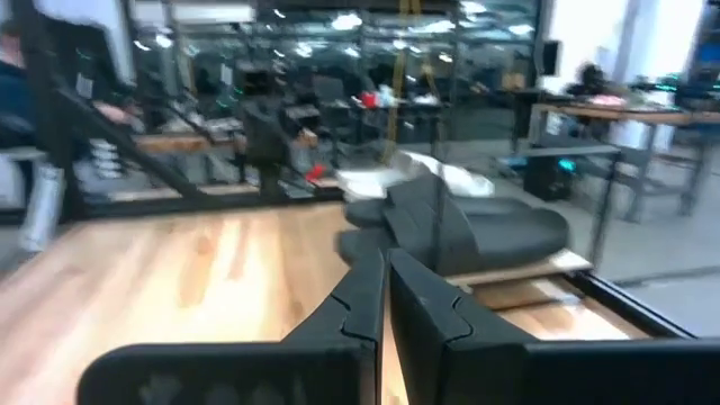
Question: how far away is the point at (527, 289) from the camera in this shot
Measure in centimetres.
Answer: 44.5

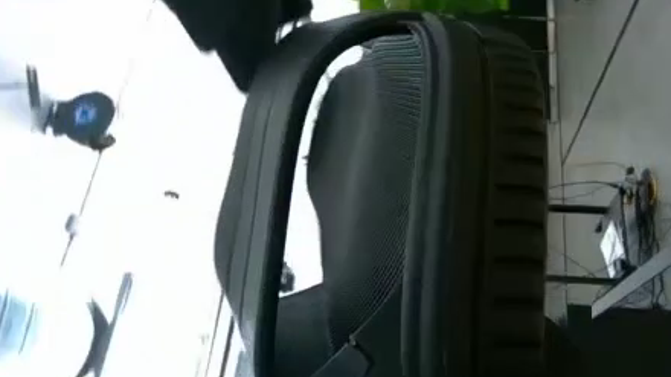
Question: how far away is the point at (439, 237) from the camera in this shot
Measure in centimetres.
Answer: 7.1

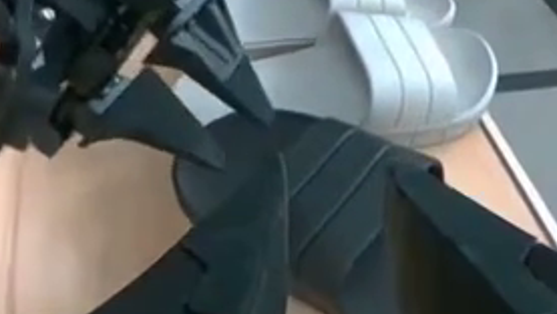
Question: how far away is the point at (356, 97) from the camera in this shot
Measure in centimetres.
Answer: 44.9

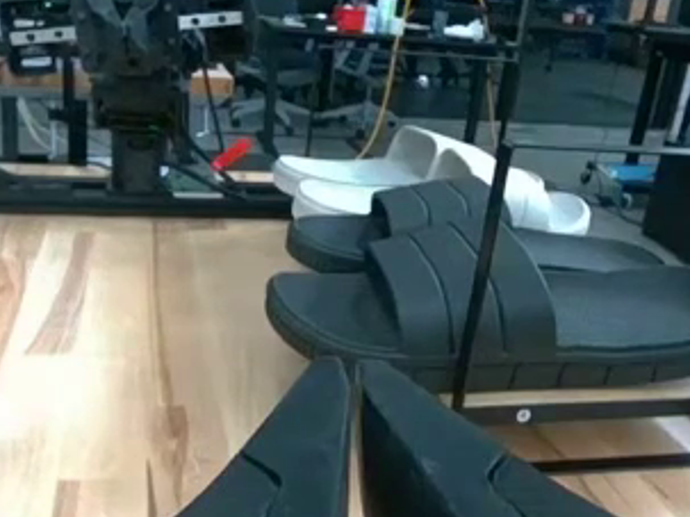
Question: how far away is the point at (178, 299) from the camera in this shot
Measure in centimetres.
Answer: 56.7

